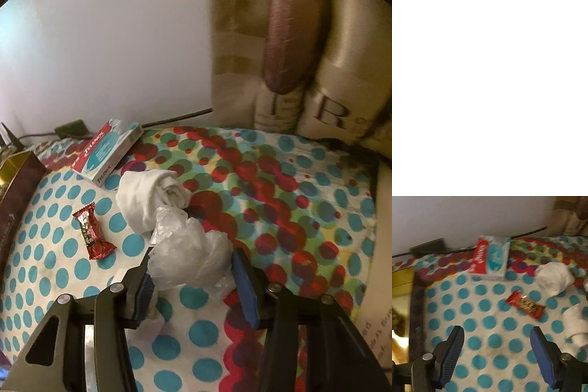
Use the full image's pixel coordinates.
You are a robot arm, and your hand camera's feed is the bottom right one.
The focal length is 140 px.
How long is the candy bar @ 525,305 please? Around 6 centimetres, longest side.
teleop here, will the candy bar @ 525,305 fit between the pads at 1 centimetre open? no
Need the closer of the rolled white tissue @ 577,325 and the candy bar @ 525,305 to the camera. Closer: the rolled white tissue
